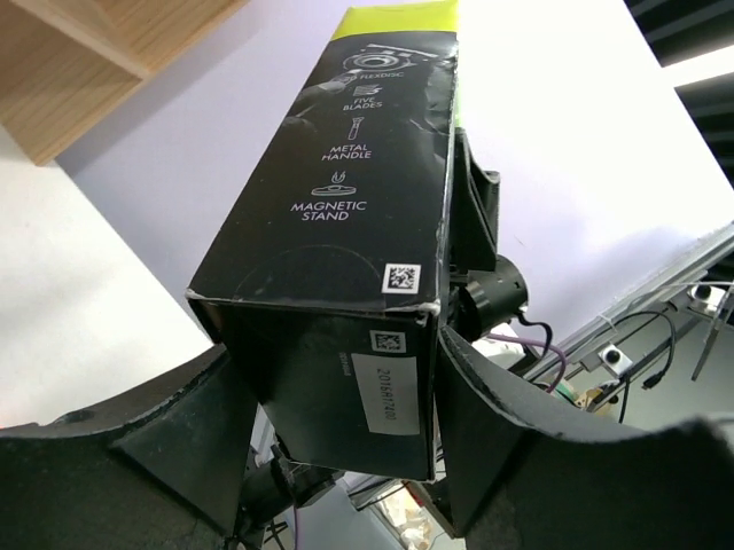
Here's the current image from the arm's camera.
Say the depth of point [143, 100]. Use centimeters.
Roughly 75.2 cm from the viewpoint.
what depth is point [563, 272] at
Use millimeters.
845 mm from the camera.
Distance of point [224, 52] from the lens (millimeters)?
I'd say 742 mm.
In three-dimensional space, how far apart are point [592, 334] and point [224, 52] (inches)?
The distance is about 32.1 in.
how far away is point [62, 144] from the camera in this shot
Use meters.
0.644 m or so.
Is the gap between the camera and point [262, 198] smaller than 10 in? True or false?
True
